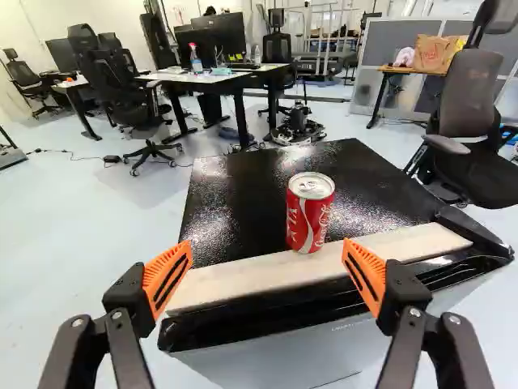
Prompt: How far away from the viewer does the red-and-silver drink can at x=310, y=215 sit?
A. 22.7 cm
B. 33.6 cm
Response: A.

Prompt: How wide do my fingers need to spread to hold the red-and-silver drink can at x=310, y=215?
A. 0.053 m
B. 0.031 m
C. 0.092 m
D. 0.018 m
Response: A.

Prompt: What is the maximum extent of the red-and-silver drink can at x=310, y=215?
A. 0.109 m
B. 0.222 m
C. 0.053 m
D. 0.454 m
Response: A.

